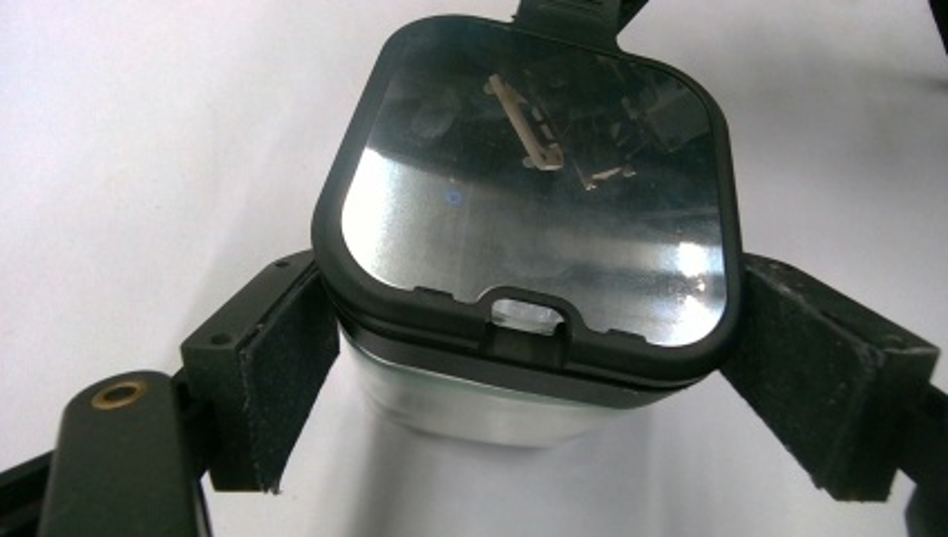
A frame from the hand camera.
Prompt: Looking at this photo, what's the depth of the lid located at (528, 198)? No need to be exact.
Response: approximately 9 centimeters

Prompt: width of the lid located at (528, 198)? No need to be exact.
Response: approximately 7 centimeters

